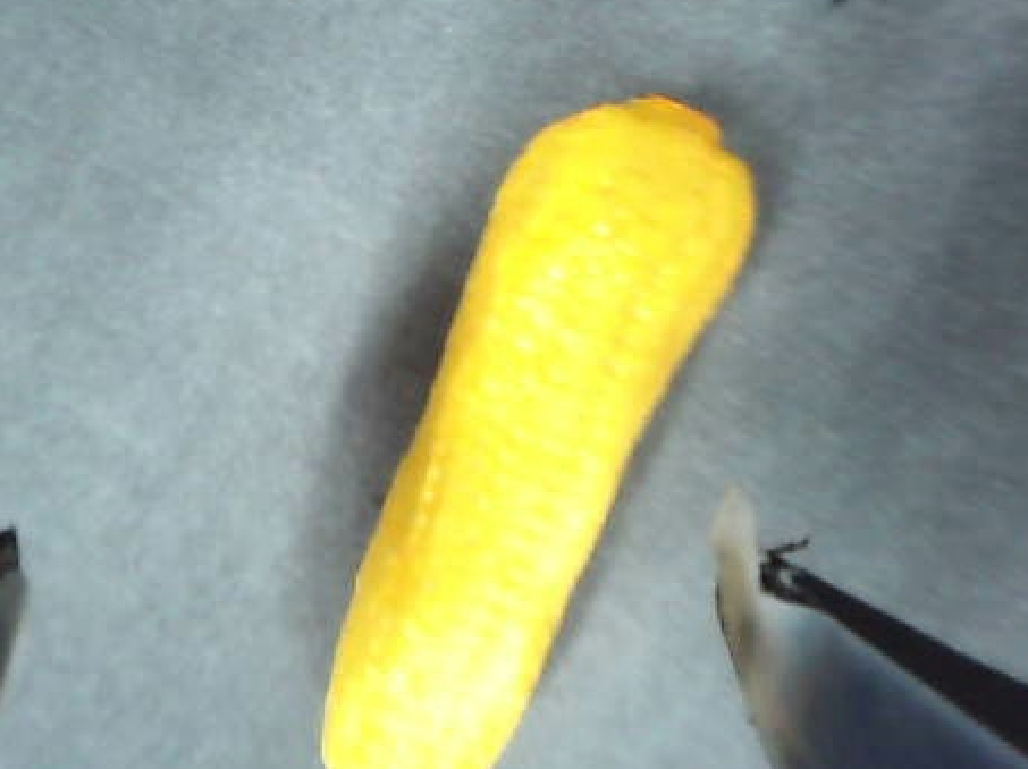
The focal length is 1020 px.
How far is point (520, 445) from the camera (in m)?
0.17
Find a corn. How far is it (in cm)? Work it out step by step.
Pixel: (616, 241)
Endpoints: (423, 415), (609, 505)
Span in pixels = sqrt((609 - 423)**2 + (505 - 415)**2) = 207 px
True span ~ 3.5 cm
Distance = focal length * true span / span in pixels = 1020 * 3.5 / 207 = 17.2 cm
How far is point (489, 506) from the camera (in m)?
0.17
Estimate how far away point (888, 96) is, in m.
0.20
